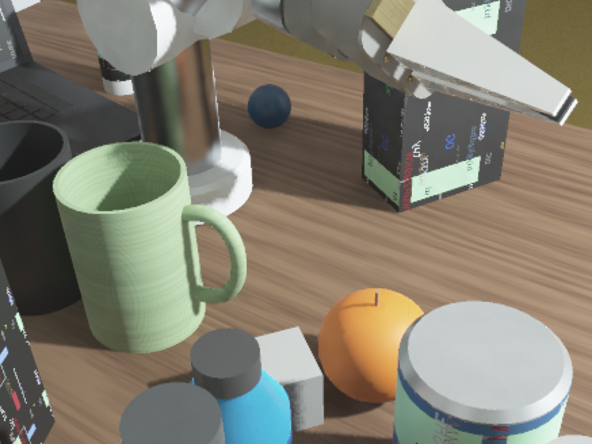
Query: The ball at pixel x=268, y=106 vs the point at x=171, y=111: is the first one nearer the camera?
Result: no
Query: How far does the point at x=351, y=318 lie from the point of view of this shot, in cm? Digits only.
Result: 44.5
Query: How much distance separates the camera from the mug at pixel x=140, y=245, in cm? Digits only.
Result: 46.2
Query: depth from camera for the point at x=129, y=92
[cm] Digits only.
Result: 80.7
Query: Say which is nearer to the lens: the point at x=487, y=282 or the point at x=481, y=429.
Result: point at x=481, y=429
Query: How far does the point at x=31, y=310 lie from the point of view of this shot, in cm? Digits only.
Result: 54.0
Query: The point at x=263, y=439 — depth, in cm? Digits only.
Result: 34.3
